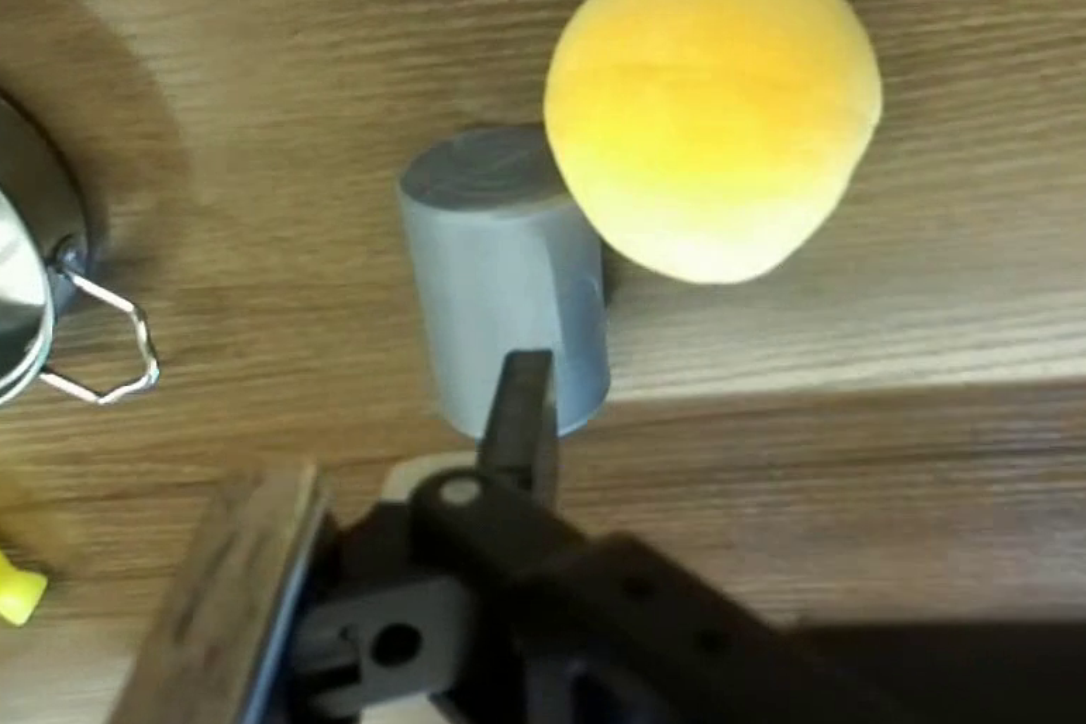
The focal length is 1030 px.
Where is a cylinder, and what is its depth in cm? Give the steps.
Pixel: (499, 303)
Opposite edges: (421, 301), (604, 263)
Size in the image = √((604 − 421)² + (301 − 263)²) = 187 px
Real size ≈ 4.1 cm
Distance = focal length × real size ÷ size in the image = 1030 × 4.1 ÷ 187 = 22.6 cm
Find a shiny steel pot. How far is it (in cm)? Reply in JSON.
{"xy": [13, 150], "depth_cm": 23.4}
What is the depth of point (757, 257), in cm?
18.4
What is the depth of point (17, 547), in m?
0.326
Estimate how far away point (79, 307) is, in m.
0.273
